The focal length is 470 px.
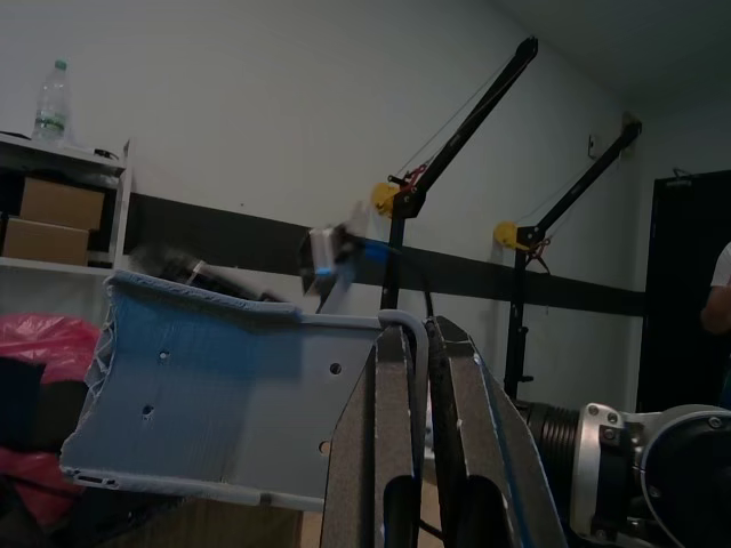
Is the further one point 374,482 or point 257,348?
point 257,348

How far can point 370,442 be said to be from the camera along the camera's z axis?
0.07m

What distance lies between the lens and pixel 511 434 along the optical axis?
2.78 inches

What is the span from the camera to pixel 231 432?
137mm

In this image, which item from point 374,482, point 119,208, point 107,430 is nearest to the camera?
point 374,482

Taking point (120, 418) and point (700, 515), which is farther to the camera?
point (700, 515)

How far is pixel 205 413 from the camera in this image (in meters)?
0.14

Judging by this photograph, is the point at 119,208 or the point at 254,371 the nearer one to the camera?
the point at 254,371

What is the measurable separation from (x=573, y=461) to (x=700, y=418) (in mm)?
61

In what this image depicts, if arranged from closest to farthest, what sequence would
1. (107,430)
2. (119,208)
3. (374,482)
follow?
(374,482), (107,430), (119,208)

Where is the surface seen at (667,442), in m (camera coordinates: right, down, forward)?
(0.140, 0.079, 0.216)

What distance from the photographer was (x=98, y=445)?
13.1cm

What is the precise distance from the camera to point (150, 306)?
0.14 meters

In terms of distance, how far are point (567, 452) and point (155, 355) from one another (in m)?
0.20

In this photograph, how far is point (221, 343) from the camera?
5.63 inches

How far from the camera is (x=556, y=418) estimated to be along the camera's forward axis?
0.25 metres

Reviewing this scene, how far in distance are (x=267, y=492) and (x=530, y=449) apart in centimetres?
8.5

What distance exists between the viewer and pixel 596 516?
0.22m

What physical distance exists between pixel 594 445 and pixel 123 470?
21.2cm

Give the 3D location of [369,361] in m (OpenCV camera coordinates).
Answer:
(0.000, 0.017, 0.089)

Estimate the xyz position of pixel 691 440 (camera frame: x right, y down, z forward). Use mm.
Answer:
(149, 77, 213)

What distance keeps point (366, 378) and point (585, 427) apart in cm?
20.0

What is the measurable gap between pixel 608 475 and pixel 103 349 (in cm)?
22.8
